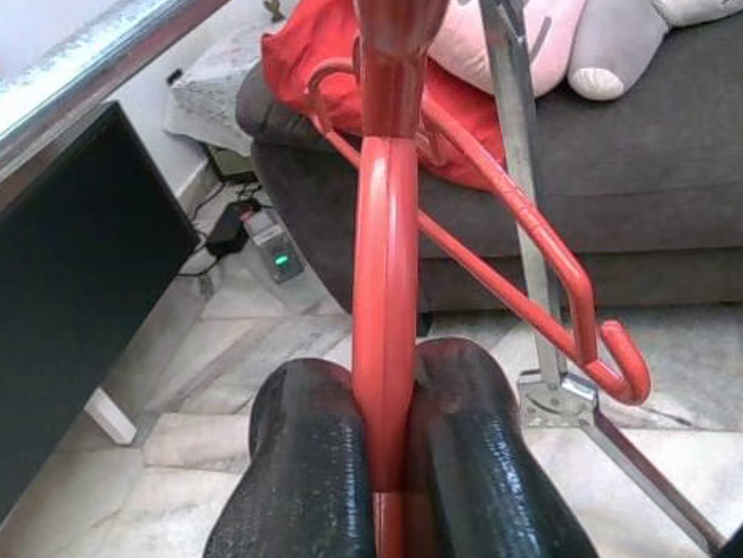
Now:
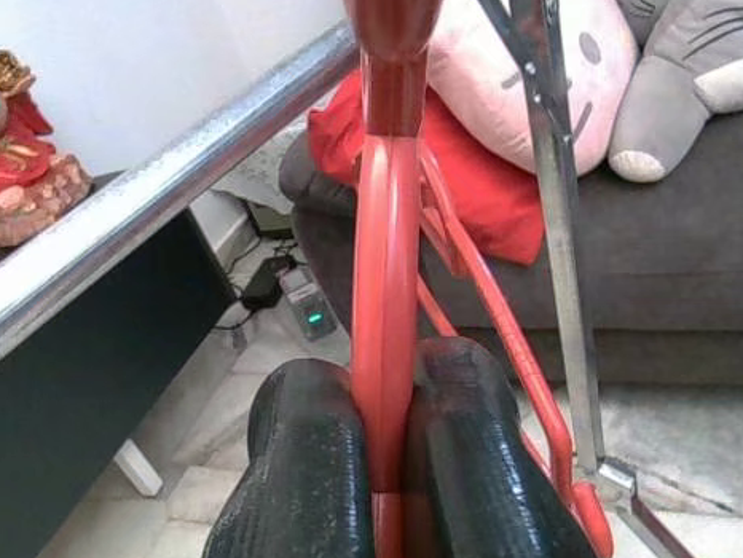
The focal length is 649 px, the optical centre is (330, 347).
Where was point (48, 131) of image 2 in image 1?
out of view
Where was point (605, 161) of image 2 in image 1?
[564, 80]
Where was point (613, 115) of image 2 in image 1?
[572, 31]
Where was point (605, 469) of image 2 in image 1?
[567, 383]
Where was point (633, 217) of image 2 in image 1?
[593, 137]
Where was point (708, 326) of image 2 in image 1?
[668, 244]
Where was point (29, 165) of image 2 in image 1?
out of view
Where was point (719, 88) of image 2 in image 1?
out of view
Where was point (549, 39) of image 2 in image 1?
out of view
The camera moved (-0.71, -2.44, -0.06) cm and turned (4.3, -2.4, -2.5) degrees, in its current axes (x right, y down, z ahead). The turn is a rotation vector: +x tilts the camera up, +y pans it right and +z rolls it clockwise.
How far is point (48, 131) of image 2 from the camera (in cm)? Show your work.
In image 1: out of view, so can't triangulate
Estimated depth ≈ 125.8 cm
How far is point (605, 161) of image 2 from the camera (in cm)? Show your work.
In image 1: (564, 80)
Lens distortion: small
Corrected for the turn = (564, 80) rotated by (-4.3, 2.4, 2.5) degrees = (599, 142)
Parallax in y = 142 - 161 = -19 px
Pixels from centre = 142 - 347 = -205 px
Depth = (focal length × move down - pixels from centre × move ahead) / parallax = (649 × (-2.44) - (-205) × (-0.06)) / (-19) = (-1583.56 - 12.3) / (-19) = -1595.86 / (-19) = 84.0 cm
